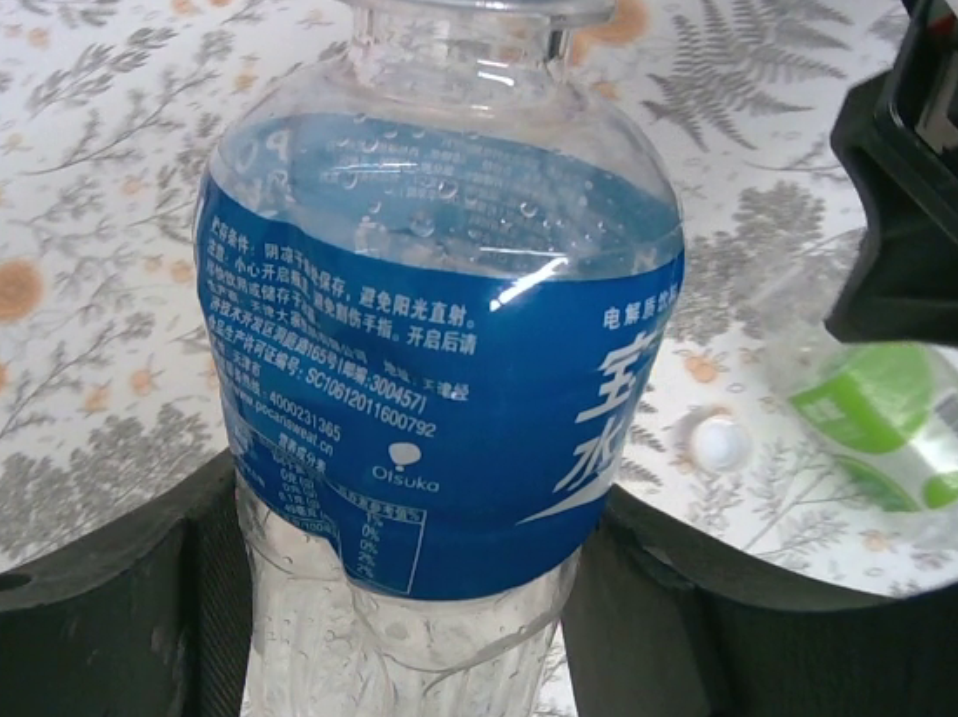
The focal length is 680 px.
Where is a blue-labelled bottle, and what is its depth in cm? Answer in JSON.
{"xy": [443, 263], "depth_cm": 6.9}
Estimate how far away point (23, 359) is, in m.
0.402
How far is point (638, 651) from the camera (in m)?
0.082
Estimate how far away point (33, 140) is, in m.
0.435
